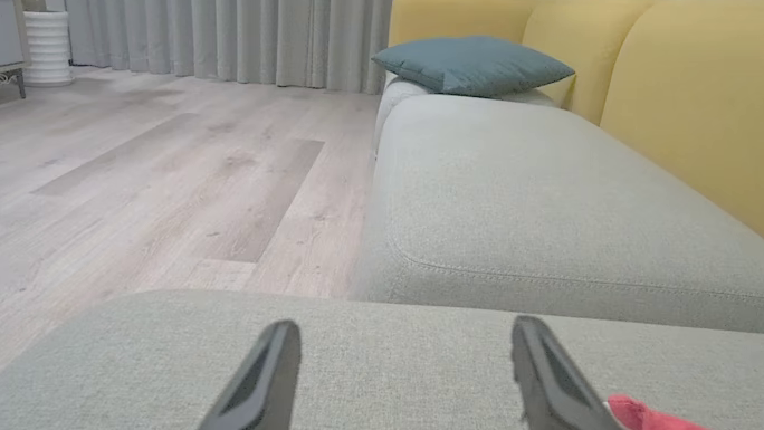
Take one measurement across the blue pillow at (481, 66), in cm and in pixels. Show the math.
Real size ≈ 58.8 cm
Edges: (382, 66), (567, 66)
Apparent size = 567 − 382 = 185 px
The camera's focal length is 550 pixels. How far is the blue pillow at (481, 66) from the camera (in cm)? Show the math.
Distance = focal length × real size / apparent size = 550 × 58.8 / 185 = 174.8 cm
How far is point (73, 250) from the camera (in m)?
1.25
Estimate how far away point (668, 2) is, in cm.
135.4
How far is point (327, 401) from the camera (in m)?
0.32
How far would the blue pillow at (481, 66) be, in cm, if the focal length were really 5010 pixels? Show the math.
Distance = focal length × real size / apparent size = 5010 × 58.8 / 185 = 1592.4 cm
